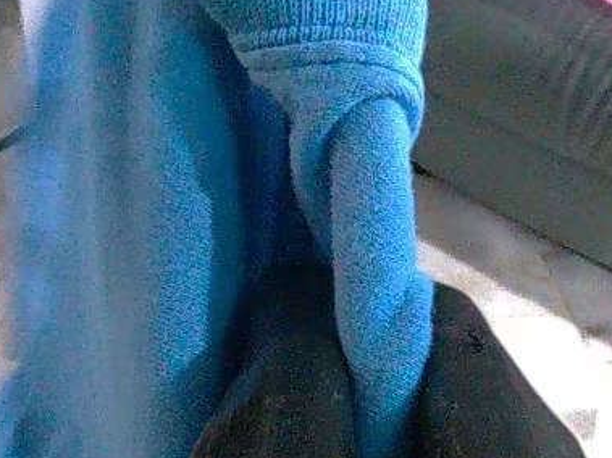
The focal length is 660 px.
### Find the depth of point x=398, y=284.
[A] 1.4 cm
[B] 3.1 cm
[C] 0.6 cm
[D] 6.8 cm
[D] 6.8 cm

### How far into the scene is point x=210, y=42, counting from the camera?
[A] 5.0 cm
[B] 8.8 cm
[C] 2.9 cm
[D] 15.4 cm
[B] 8.8 cm

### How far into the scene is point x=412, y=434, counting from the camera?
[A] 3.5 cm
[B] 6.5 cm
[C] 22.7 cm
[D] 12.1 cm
[B] 6.5 cm

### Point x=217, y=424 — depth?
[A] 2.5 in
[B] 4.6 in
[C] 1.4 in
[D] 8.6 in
[A] 2.5 in

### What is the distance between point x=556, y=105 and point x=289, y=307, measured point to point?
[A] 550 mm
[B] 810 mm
[B] 810 mm

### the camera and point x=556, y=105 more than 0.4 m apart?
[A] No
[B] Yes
[B] Yes

